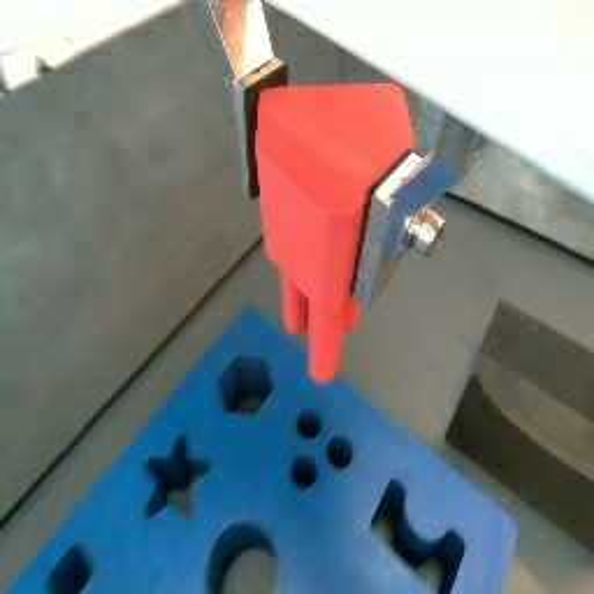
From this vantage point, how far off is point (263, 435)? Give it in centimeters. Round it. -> 26 centimeters
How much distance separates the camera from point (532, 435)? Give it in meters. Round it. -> 0.24 meters
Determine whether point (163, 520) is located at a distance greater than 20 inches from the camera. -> No
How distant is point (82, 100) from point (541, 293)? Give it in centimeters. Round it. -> 47 centimeters
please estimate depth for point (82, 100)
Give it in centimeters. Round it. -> 33 centimeters
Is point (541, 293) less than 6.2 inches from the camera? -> No
